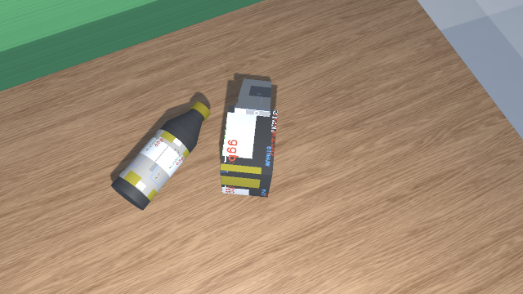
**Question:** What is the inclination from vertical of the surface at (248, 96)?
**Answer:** approximately 45°

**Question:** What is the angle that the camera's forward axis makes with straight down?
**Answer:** approximately 24°

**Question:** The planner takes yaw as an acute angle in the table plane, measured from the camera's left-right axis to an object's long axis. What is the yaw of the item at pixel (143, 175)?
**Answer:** approximately 56°

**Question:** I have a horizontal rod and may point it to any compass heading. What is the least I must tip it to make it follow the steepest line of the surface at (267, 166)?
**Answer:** approximately 0°

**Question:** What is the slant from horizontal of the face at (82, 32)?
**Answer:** approximately 90°

